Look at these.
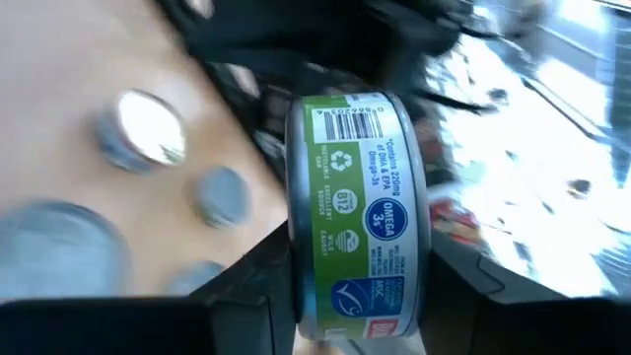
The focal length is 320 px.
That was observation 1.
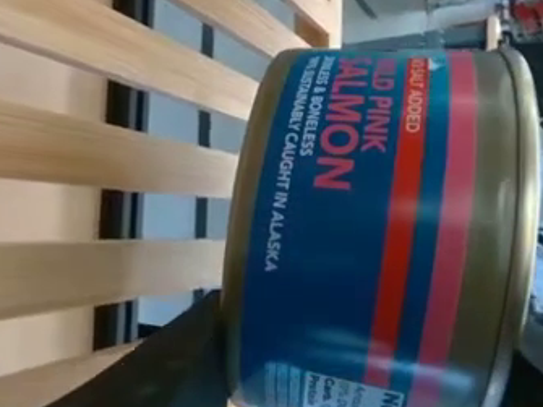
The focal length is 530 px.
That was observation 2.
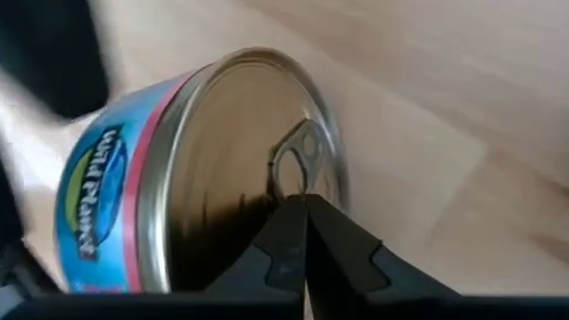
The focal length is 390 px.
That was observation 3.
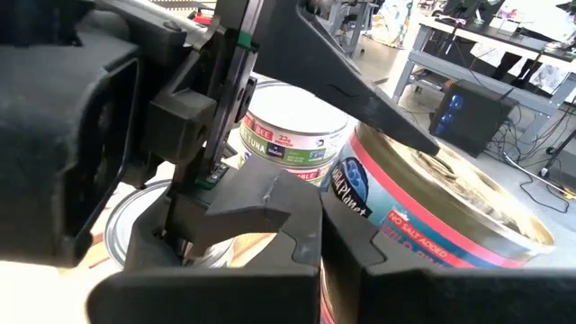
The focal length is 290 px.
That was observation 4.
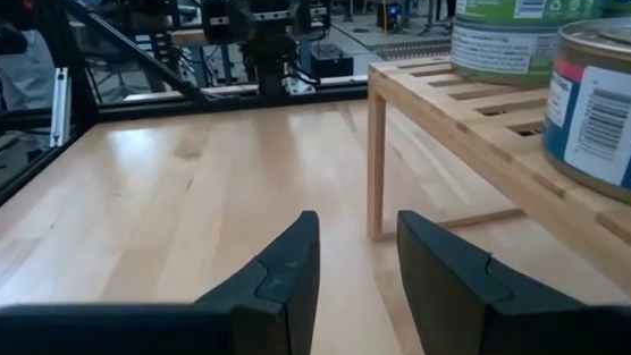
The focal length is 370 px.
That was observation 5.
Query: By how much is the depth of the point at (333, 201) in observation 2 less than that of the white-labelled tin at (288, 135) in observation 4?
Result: 0.115 meters.
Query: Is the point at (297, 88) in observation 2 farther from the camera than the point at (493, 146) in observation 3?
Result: Nope.
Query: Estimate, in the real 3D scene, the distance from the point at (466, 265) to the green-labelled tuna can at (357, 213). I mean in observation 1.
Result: 0.026 meters.
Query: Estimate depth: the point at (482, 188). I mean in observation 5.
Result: 0.433 meters.
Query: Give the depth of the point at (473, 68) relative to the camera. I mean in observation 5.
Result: 0.248 meters.
